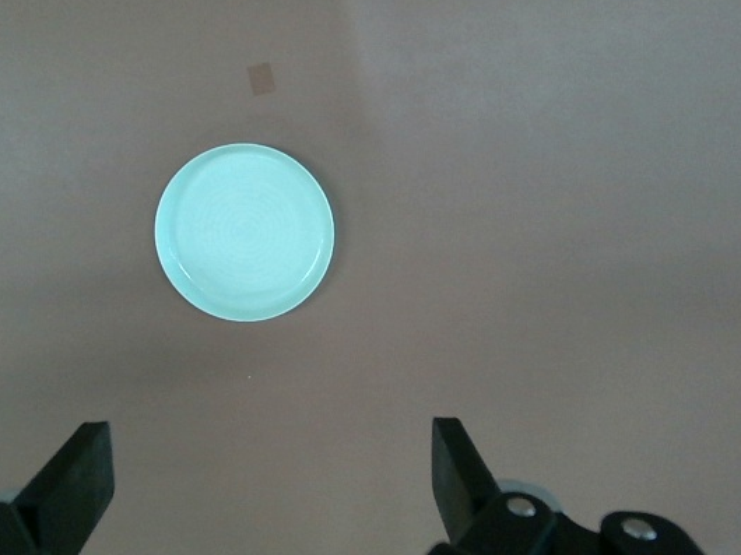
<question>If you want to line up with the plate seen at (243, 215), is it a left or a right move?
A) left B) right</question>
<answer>A) left</answer>
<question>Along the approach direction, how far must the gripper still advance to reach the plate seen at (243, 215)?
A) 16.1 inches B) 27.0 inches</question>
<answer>A) 16.1 inches</answer>
